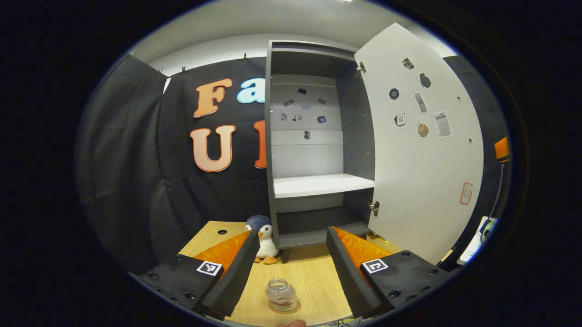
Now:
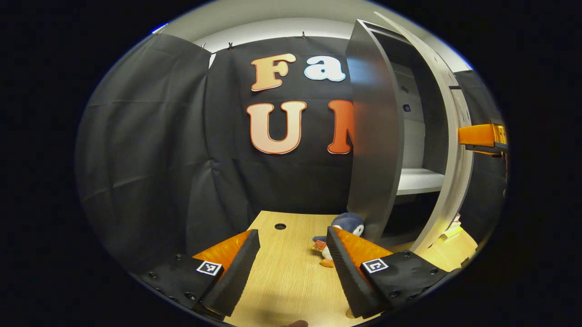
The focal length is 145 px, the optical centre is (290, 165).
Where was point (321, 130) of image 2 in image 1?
[247, 148]
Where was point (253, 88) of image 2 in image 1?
[194, 114]
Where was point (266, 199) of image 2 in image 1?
[211, 211]
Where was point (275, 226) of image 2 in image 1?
[218, 232]
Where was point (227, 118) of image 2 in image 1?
[176, 141]
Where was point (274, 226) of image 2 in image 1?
[217, 232]
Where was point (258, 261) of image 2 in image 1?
hidden
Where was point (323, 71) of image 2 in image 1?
[253, 93]
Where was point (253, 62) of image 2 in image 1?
[198, 89]
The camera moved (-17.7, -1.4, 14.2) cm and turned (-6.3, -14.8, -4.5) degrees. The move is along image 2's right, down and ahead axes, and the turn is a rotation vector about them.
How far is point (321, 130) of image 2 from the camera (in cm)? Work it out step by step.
Same point in image 1: (247, 148)
Lens distortion: too large to triangulate
Depth ≈ 70.3 cm
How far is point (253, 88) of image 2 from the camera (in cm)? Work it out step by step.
Same point in image 1: (194, 114)
Lens distortion: too large to triangulate
Depth ≈ 72.3 cm
